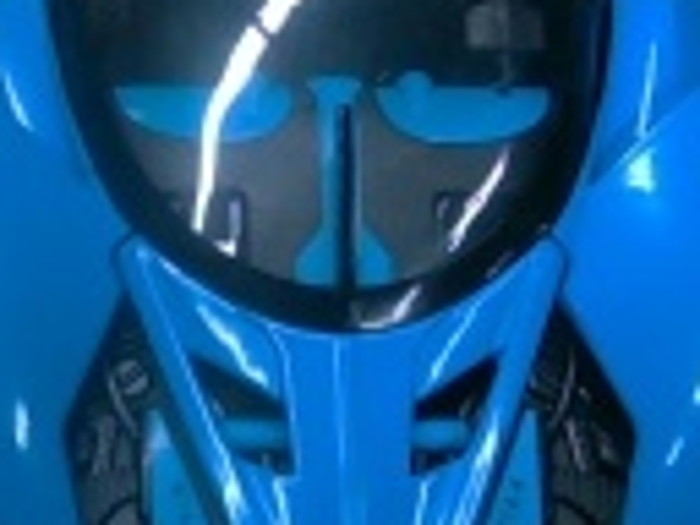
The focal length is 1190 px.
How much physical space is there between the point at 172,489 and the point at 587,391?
2.9 centimetres

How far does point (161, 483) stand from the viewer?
0.078 metres

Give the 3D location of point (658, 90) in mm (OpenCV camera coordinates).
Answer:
(22, -13, 91)

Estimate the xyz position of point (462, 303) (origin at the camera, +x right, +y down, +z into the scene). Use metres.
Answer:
(0.007, 0.003, 0.083)

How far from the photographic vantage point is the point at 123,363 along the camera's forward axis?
80 millimetres

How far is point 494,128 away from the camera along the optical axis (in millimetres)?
87

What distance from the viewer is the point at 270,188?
3.28 inches

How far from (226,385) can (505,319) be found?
19 mm

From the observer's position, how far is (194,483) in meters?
0.078

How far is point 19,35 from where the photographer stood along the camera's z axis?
8.6 cm

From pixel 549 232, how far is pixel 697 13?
2.4 cm

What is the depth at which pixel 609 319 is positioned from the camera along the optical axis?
0.277 ft

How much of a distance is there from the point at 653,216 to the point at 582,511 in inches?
0.84

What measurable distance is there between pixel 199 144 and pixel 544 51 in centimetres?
2.6

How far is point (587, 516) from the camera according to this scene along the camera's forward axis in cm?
8.1

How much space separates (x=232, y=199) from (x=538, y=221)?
21 millimetres

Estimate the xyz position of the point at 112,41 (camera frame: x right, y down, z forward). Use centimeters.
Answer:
(-1.8, -1.6, 8.6)

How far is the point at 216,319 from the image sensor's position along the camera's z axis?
0.262ft
